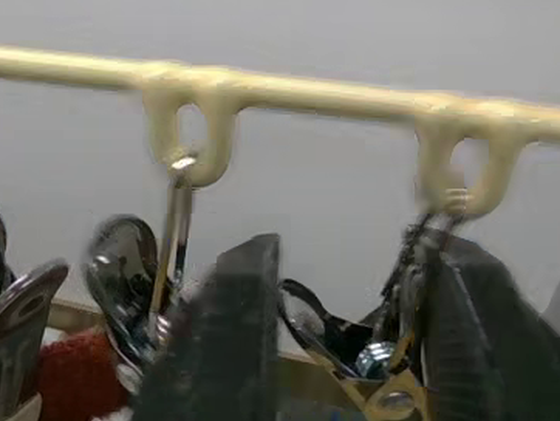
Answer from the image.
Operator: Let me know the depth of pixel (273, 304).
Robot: 8.2 centimeters.
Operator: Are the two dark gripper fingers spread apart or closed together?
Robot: They are spread apart, with a gap between them.
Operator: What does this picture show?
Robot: A close-up of a pale yellow plastic rail with loops from which shiny metal clips hang, with dark gripper fingers in front and a plain grey background.
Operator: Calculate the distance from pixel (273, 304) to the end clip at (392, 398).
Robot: 3.6 centimeters.
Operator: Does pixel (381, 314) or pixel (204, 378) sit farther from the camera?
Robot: Pixel (381, 314).
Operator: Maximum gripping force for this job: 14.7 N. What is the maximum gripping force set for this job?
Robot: 14.7 N
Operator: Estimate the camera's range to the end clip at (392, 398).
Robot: 10.5 centimeters.
